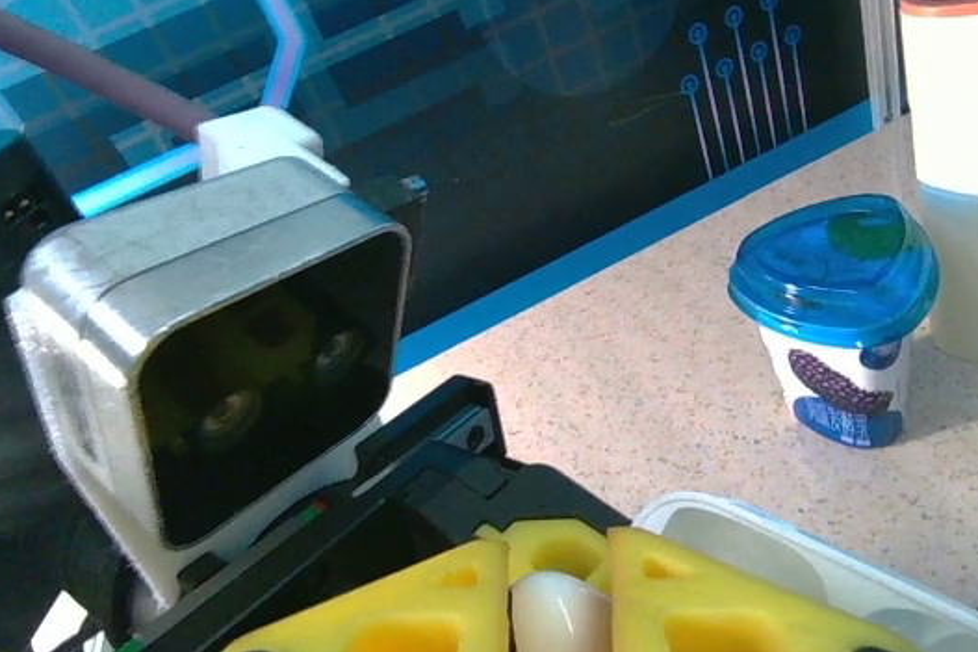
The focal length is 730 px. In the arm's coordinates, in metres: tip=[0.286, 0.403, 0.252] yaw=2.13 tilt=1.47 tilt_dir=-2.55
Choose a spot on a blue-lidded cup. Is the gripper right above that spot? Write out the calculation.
Blue-lidded cup: pixel (836, 279)
Going straight down, the gripper lands at: (559, 574)
Offset right in the picture ≈ 0.099 m
Offset up in the picture ≈ 0.240 m
Picture right, in the arm's axes = (cos(yaw), sin(yaw)) = (cos(2.13), sin(2.13)) = (-0.531, 0.848)
Picture up, in the arm's axes = (-sin(yaw), cos(yaw)) = (-0.848, -0.531)
Move = offset right × picture right + offset up × picture up = 0.099 × (-0.531, 0.848) + 0.240 × (-0.848, -0.531) = (-0.256, -0.043) m
Goal = tip + move = (0.286, 0.403) + (-0.256, -0.043) = (0.030, 0.360) m
Length of the move = √((-0.256)² + (-0.043)²) = 0.260 m
Lined up (within 0.02 m)? 0.260 ≥ 0.02, so no
